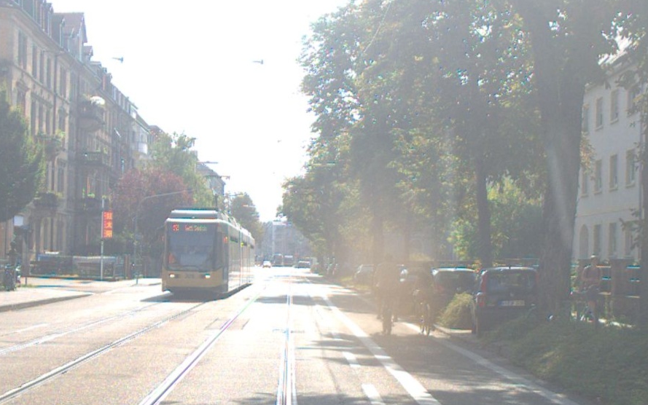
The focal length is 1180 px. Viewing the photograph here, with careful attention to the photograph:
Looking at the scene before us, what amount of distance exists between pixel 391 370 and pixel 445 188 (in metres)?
24.5

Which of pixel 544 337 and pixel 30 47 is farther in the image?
pixel 30 47

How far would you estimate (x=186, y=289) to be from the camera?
44659 millimetres

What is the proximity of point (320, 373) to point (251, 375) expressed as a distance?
1.02 meters

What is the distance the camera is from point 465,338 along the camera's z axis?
26.7 m

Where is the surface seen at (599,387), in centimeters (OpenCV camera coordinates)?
(331, 214, 1433)

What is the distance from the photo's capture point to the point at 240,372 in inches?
643

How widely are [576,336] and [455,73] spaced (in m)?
12.7

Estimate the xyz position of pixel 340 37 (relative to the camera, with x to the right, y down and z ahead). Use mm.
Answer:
(777, -7969, 60295)

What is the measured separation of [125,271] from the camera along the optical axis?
7776cm

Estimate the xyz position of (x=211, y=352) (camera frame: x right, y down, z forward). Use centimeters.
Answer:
(-191, 243, 1992)

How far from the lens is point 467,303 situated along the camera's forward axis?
102 feet

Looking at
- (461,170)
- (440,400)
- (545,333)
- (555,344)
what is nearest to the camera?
(440,400)

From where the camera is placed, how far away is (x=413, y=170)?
4145 centimetres

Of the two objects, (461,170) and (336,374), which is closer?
(336,374)

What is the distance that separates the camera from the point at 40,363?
16761 mm

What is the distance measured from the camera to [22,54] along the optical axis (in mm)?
72812

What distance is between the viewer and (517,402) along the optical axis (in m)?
13.9

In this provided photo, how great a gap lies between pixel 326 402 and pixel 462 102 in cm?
1770

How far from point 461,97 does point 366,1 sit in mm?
4831

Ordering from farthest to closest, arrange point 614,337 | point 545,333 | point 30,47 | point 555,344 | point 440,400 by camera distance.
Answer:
point 30,47 → point 545,333 → point 555,344 → point 614,337 → point 440,400

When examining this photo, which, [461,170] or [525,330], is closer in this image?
[525,330]

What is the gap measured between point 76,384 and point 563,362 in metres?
7.02
